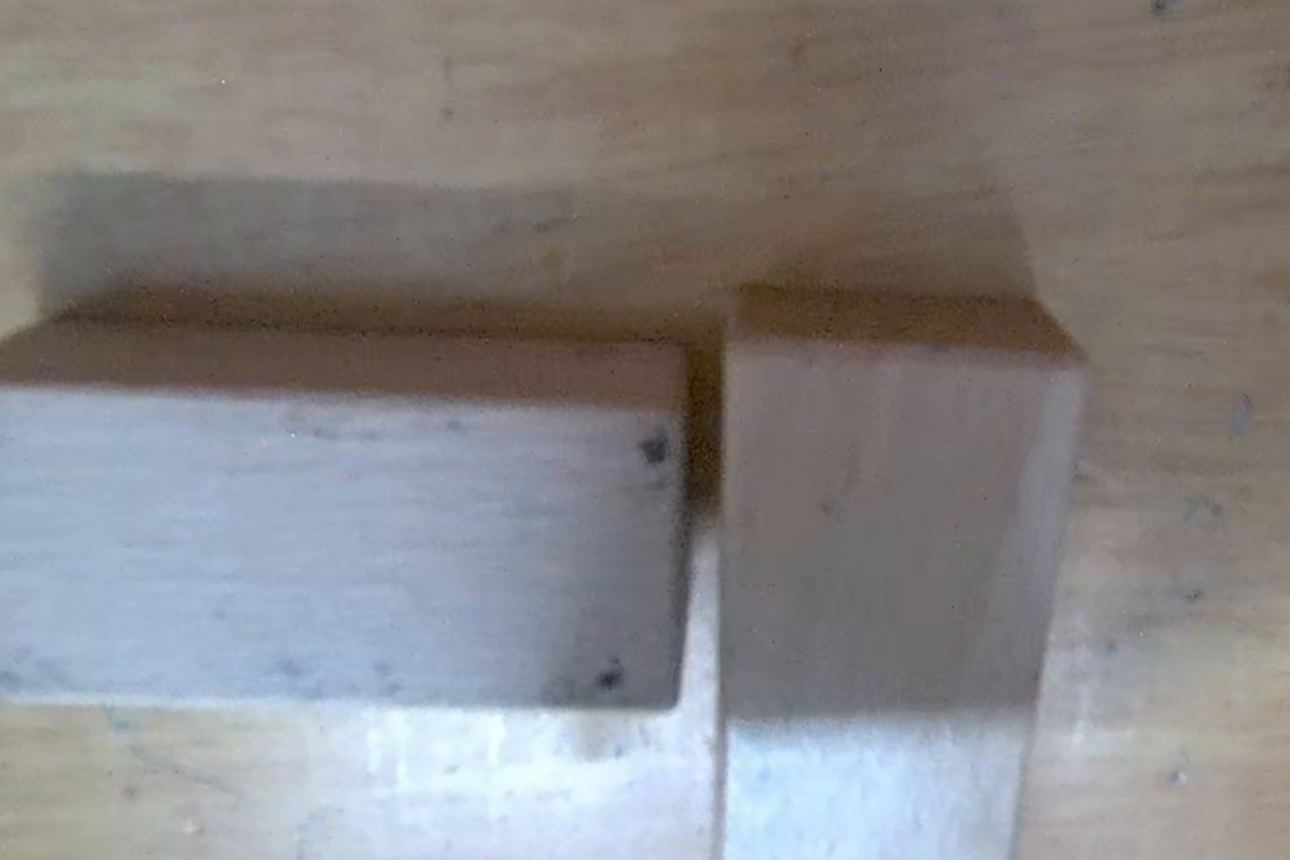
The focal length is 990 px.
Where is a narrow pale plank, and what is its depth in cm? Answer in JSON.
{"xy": [237, 513], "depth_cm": 8.2}
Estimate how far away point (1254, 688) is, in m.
0.107
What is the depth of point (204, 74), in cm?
8.2
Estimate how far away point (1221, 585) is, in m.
0.103
